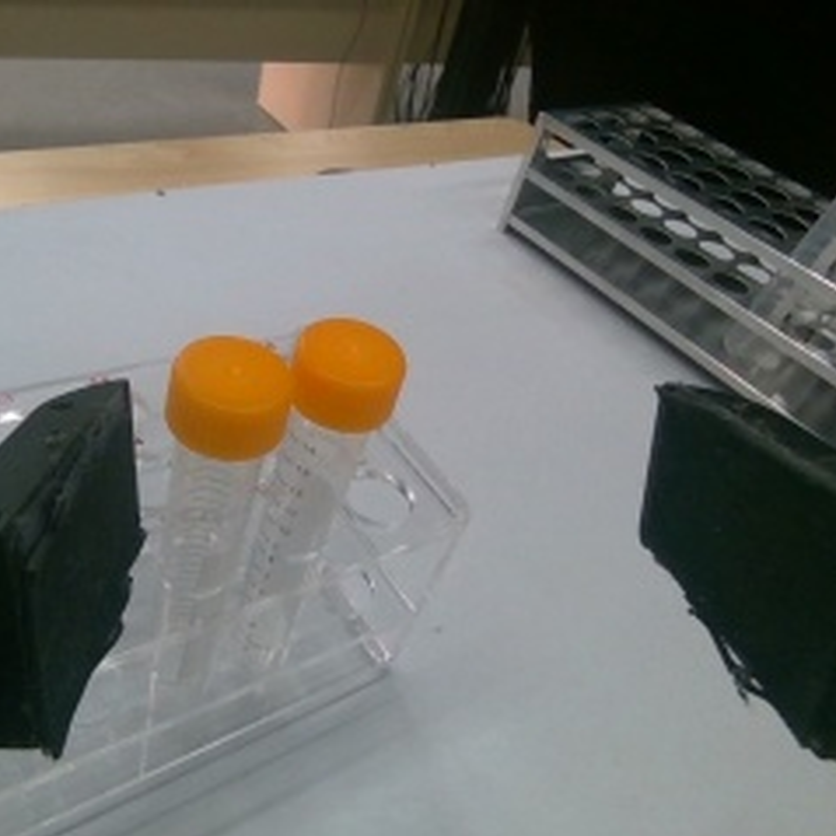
**Question:** Right or left: which way would the orange cap @ (229, 393) need to move to be horizontally centred in the frame?
A) right
B) left
**Answer:** A) right

**Question:** Is the orange cap @ (229, 393) too broad to fit between fingers with a 30 mm opening?
A) No
B) Yes
**Answer:** A) No

